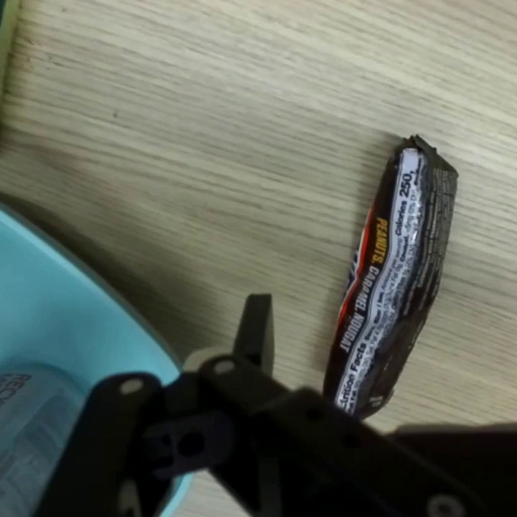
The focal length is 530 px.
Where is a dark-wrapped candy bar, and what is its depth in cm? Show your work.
Position in the image: (390, 286)
Edge pixels: (352, 266), (438, 292)
Size in pixels = √((438 - 352)² + (292 - 266)²) = 90 px
Actual size ≈ 3.7 cm
Depth = focal length · actual size / size in pixels = 530 · 3.7 / 90 = 21.8 cm
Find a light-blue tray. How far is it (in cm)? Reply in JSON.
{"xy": [45, 273], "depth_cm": 22.2}
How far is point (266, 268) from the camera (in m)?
0.227
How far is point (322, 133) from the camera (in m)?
0.213
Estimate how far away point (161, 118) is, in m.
0.209
